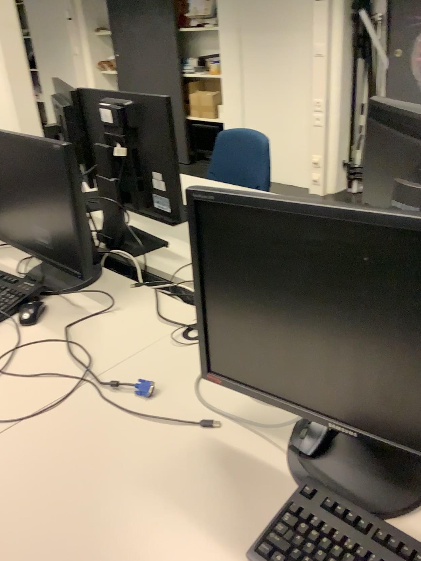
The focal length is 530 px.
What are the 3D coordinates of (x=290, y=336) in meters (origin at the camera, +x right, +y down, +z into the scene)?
(0.13, 0.09, 0.84)

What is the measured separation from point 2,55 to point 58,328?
8.10 ft

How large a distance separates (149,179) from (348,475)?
1.14 m

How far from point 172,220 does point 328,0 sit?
106 inches

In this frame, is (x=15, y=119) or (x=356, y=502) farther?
(x=15, y=119)

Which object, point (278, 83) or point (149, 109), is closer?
point (149, 109)

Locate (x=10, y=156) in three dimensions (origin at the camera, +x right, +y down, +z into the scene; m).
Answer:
(-0.58, -0.36, 1.54)

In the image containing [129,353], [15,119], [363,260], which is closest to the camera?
[363,260]

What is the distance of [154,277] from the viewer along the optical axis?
1656mm

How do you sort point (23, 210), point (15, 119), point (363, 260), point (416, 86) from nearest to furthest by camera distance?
1. point (363, 260)
2. point (23, 210)
3. point (15, 119)
4. point (416, 86)

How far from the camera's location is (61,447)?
40.1 inches

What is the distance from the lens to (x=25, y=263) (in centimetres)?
177

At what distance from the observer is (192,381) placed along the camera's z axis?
117 cm

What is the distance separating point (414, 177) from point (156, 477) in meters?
0.88

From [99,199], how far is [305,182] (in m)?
2.92

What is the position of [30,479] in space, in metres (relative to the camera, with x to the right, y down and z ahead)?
(-0.32, 0.36, 0.95)

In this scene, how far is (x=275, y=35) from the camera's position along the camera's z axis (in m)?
4.26

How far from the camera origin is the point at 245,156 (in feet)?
7.99

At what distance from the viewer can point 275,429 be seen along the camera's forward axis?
102 cm

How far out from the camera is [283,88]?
14.3ft

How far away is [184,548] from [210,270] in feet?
1.41

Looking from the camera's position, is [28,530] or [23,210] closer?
[28,530]

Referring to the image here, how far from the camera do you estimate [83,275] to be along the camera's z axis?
1573 mm
